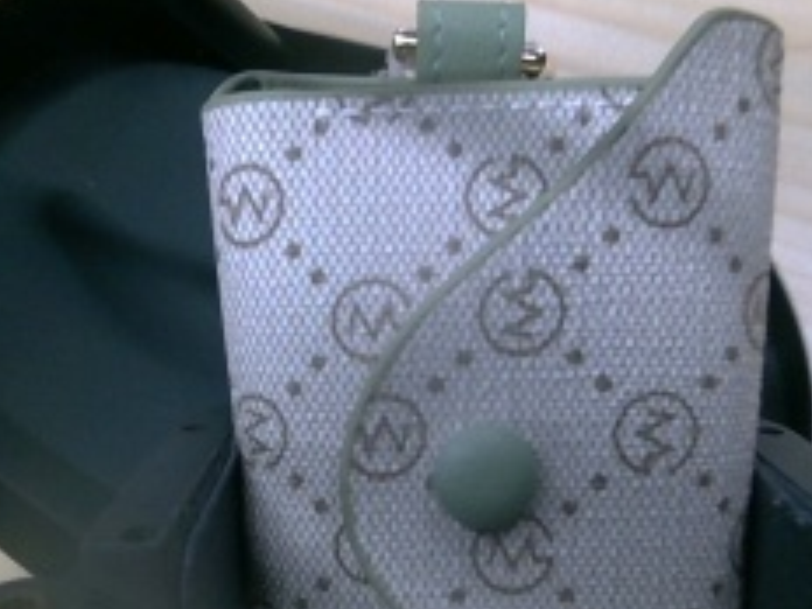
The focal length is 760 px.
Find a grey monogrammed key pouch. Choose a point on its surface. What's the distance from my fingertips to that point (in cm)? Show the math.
Where the fingertips would meet: pixel (464, 456), depth ≈ 11.2 cm
Grey monogrammed key pouch: pixel (491, 239), depth ≈ 7.2 cm
Ahead = object depth - fingertip depth = 7.2 - 11.2 = -4.0 cm
Right of the fingertips ≈ -0.1 cm
Down from the fingertips ≈ -2.3 cm
Straight-line distance = sqrt(ahead^2 + right^2 + down^2) = sqrt((-4.0)^2 + (-0.1)^2 + (-2.3)^2) = 4.6 cm
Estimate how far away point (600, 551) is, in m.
0.077
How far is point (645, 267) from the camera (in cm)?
7.1
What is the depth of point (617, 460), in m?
0.075
